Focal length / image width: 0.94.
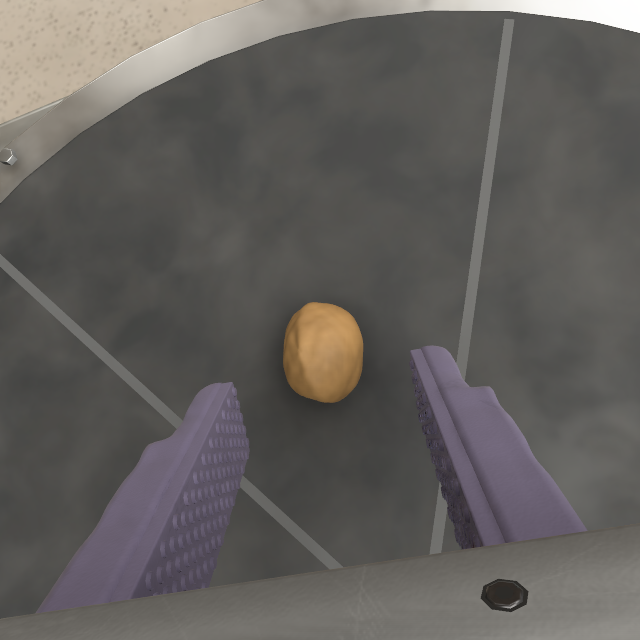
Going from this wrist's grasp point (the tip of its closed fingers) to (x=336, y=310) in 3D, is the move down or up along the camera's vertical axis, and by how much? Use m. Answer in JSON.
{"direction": "up", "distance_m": 0.028}

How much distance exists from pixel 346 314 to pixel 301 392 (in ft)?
0.11

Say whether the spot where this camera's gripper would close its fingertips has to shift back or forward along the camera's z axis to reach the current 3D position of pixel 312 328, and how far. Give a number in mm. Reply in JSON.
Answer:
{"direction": "forward", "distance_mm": 31}

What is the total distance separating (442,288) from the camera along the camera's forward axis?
238mm

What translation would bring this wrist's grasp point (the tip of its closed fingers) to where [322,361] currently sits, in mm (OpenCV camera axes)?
(-1, -11, 26)

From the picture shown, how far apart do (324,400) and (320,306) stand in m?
0.04

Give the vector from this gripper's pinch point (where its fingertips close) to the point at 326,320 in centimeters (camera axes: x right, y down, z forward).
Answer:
(0.0, -2.5, 3.3)

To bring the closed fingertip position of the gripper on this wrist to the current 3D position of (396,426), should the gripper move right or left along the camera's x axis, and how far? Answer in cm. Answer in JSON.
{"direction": "right", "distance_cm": 2.7}

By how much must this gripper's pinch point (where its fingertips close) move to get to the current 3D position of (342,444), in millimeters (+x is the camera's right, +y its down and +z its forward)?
(6, 23, 49)

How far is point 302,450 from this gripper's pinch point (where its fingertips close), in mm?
57

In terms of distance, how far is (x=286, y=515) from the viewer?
231 mm

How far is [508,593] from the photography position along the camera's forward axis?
2.46 inches

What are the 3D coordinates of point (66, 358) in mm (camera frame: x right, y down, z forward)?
(-107, 16, 254)

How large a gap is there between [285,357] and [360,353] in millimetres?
27

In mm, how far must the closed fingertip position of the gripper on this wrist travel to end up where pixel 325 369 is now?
27

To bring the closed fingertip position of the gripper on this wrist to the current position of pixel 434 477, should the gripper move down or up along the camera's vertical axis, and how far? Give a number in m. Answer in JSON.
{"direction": "down", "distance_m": 0.034}

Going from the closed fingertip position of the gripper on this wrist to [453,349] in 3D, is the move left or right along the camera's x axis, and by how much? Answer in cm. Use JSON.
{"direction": "right", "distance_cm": 4.9}

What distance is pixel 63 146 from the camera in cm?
28.5

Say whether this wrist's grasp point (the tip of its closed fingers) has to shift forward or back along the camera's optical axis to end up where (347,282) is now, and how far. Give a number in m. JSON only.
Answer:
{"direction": "forward", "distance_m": 0.059}

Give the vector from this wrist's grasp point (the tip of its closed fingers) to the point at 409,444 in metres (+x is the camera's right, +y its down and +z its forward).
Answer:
(0.032, 0.022, 0.046)
